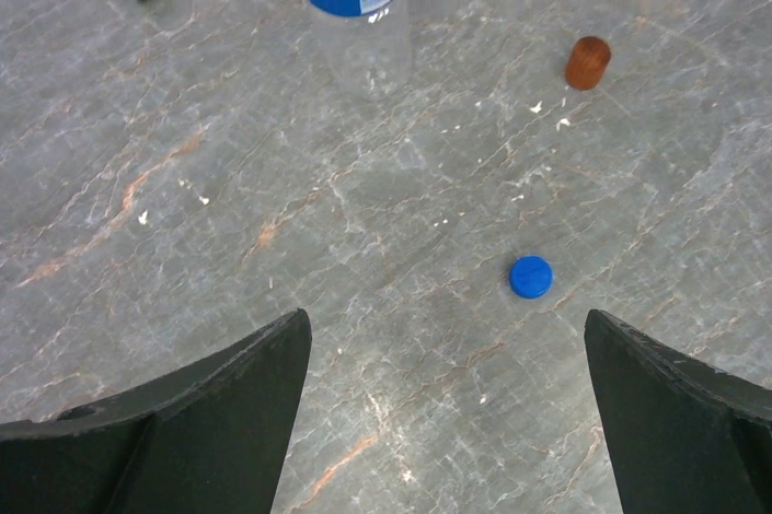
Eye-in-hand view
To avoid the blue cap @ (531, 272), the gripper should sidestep left.
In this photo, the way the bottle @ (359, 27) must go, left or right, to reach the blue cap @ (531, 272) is right.
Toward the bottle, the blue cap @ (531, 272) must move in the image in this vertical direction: up.
